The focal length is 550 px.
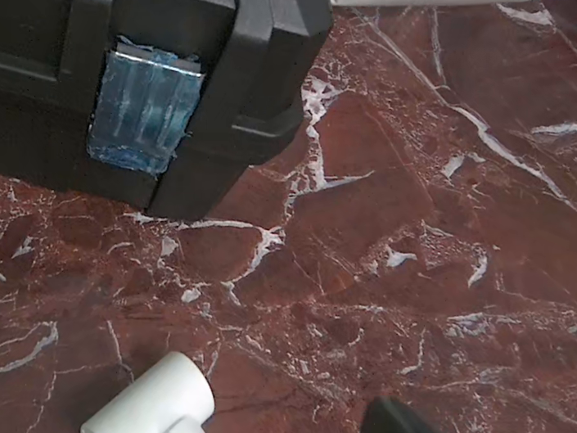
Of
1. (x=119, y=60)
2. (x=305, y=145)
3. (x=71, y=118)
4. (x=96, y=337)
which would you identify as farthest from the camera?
(x=305, y=145)

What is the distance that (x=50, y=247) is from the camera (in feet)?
1.051

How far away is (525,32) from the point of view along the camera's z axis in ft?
2.217

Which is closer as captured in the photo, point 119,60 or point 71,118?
point 119,60

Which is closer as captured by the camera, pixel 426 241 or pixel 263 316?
pixel 263 316

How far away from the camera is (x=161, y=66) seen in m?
0.243

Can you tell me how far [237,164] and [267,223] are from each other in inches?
3.74

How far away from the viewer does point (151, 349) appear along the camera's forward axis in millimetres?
325

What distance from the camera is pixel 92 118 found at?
0.264 metres

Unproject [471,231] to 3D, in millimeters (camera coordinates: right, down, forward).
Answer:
(126, 5, 487)

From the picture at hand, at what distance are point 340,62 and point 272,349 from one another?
0.269 metres

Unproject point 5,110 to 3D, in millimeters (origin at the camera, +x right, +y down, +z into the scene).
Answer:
(-147, -49, 263)

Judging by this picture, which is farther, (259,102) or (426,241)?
(426,241)

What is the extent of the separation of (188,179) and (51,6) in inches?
5.30

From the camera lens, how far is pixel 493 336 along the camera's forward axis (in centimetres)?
44.2

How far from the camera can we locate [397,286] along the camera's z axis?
42.7 cm

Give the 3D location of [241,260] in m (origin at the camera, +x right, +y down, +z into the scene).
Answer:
(-0.033, 0.027, 0.381)

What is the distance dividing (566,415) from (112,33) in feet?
1.178

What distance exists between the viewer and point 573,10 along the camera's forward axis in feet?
2.433

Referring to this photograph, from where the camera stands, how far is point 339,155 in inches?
18.40

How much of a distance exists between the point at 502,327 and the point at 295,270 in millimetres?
142

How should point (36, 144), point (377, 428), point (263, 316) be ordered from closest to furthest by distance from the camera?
point (377, 428), point (36, 144), point (263, 316)

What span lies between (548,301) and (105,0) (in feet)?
1.260
